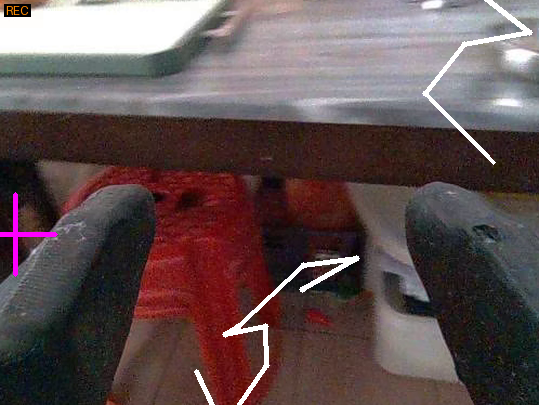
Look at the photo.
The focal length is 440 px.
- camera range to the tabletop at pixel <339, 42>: 0.45 m
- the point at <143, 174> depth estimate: 0.70 m
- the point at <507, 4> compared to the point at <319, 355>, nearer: The point at <507, 4>
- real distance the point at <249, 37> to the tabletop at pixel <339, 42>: 0.10 m
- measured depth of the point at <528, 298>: 0.06 m
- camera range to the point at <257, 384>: 0.83 m
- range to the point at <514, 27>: 0.40 m
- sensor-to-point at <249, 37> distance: 0.47 m
